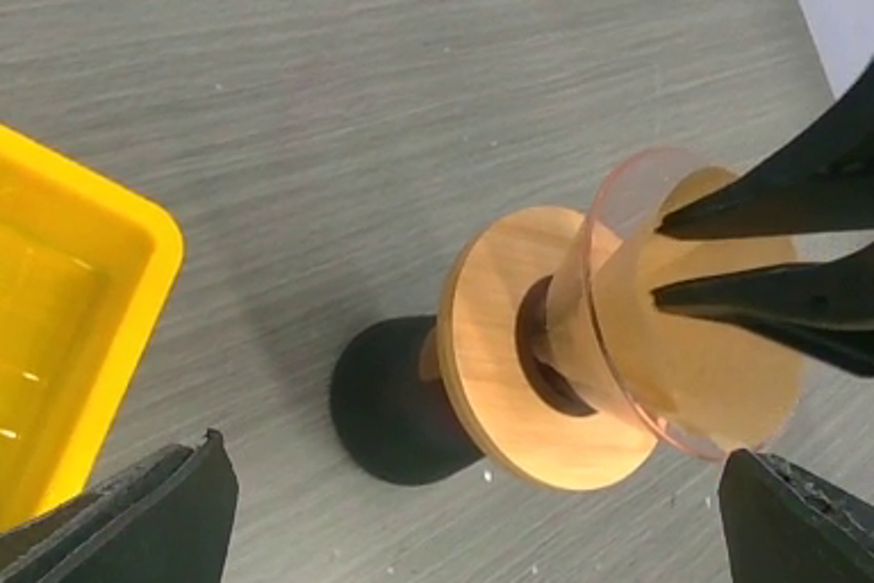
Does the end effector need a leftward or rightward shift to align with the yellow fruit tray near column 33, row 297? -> left
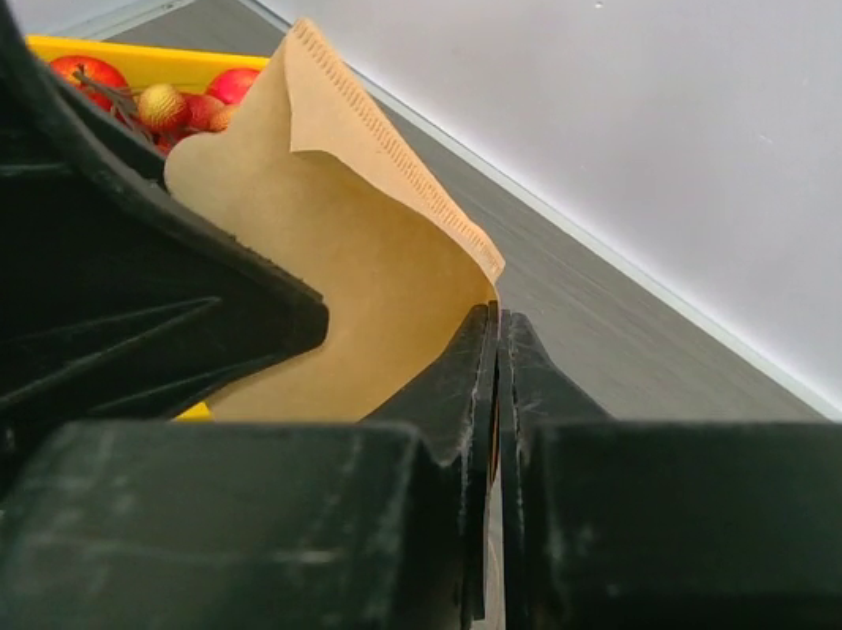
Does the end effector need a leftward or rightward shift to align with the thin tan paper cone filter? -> left
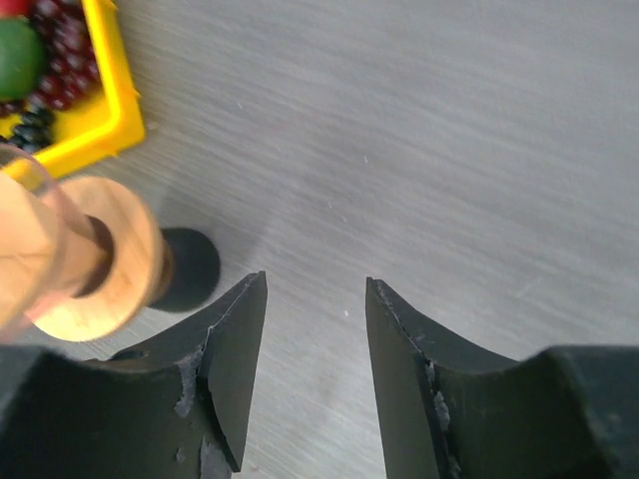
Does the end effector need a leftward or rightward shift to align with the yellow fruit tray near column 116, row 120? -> left
